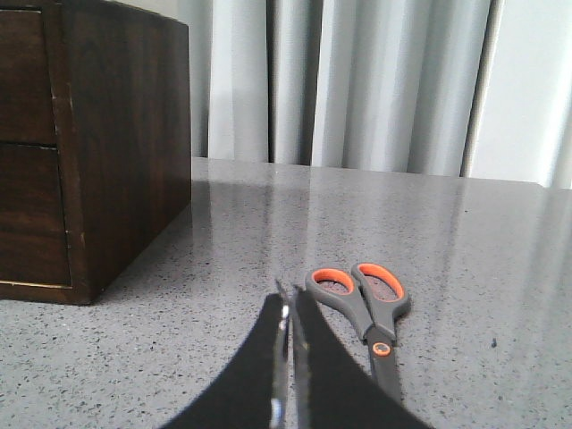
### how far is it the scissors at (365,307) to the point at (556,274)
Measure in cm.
21.3

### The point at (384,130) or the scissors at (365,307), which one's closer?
scissors at (365,307)

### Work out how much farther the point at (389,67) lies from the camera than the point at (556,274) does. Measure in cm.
28.9

